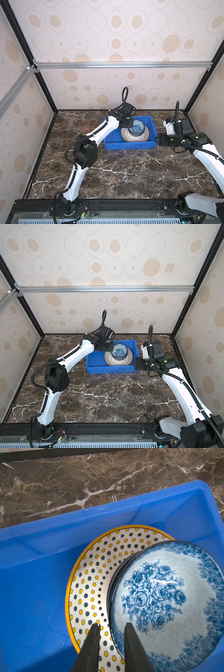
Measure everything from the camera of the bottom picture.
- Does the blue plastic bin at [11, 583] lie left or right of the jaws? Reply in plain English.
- Left.
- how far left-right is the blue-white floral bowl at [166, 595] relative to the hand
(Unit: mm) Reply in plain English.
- Estimate: 72 millimetres to the right.
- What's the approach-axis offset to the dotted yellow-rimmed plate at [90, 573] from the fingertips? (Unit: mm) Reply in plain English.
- About 101 millimetres.
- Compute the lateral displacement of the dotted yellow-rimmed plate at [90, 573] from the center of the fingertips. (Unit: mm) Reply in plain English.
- Close to 29 millimetres to the left.
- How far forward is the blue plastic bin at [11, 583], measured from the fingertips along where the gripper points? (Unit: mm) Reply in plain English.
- Around 104 millimetres forward.
